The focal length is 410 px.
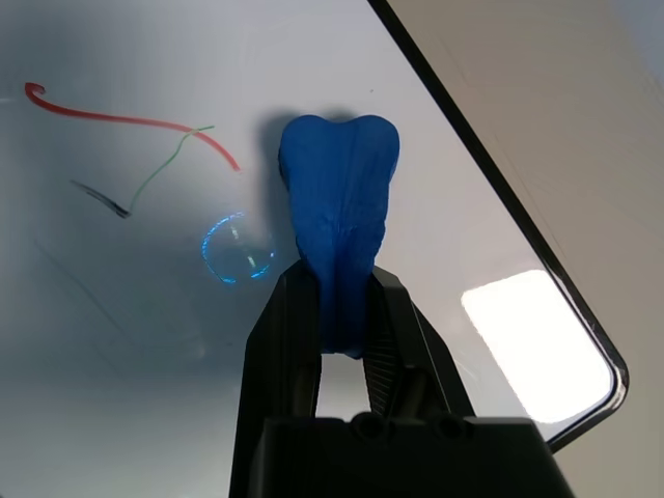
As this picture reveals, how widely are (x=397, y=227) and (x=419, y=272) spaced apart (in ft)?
0.069

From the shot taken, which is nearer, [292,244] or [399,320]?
[399,320]

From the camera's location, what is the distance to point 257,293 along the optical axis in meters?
0.159

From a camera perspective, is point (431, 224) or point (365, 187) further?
point (431, 224)

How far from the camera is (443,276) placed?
17.2cm

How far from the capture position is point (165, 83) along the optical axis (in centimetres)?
14.6

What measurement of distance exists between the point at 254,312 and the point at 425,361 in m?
0.089

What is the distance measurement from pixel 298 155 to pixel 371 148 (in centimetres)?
2.3

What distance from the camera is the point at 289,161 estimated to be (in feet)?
0.404

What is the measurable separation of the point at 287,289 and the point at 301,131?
0.052m

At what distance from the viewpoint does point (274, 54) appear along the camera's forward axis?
0.497ft

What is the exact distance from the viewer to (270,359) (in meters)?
0.082

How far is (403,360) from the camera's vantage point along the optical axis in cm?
8.4

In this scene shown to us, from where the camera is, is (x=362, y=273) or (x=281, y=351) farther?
(x=362, y=273)

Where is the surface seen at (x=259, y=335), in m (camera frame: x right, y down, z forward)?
(-0.015, 0.019, 0.089)

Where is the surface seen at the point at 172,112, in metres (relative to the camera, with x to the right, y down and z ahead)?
(-0.056, -0.049, 0.148)

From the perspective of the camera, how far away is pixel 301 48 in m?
0.153

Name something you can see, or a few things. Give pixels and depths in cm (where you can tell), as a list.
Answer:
- red stroke (136, 118)
- blue eraser (339, 191): 12.1 cm
